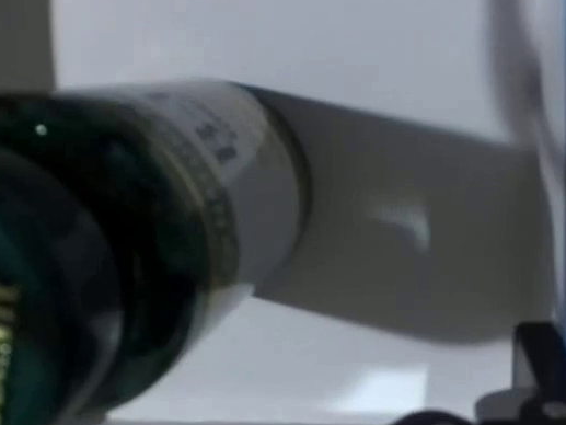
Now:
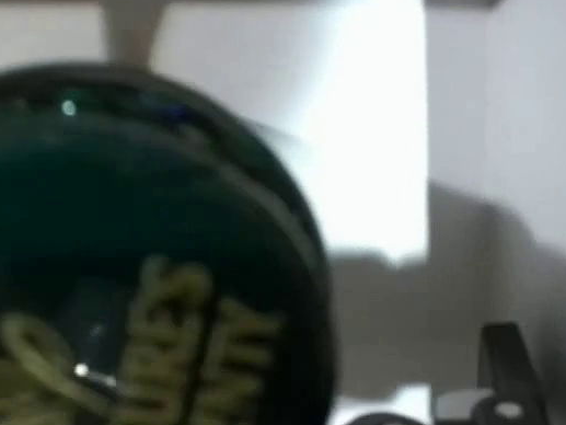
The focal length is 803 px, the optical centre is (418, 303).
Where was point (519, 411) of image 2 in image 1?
on the gripper
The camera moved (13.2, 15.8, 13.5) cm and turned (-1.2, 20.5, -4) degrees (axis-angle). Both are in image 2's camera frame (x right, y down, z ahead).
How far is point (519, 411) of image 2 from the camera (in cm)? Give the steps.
In image 1: it moves with the camera, so can't triangulate
Estimated depth ≈ 12.8 cm
